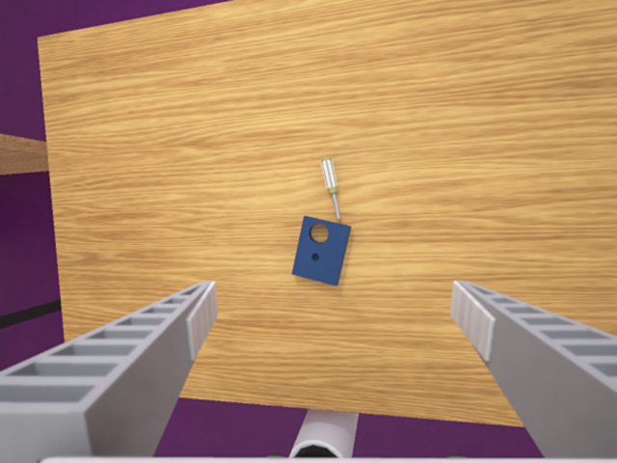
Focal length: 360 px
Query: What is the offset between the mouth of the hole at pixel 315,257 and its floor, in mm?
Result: 8
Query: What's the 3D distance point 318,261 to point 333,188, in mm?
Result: 104
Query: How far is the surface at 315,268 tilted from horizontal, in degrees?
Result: 0
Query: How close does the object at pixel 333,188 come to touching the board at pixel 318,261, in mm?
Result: 5
